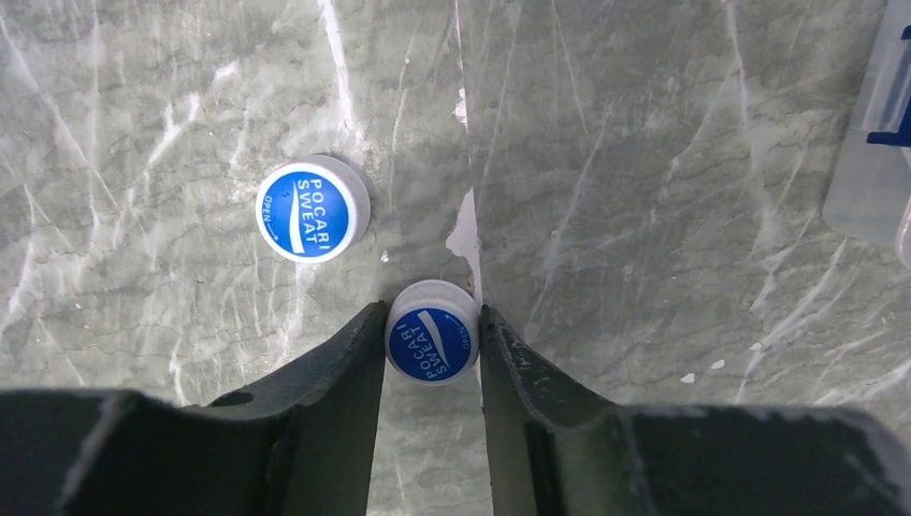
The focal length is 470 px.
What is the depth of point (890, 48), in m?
0.109
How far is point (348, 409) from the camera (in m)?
0.082
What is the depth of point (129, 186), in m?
0.144
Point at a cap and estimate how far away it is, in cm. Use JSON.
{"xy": [312, 199], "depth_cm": 12.8}
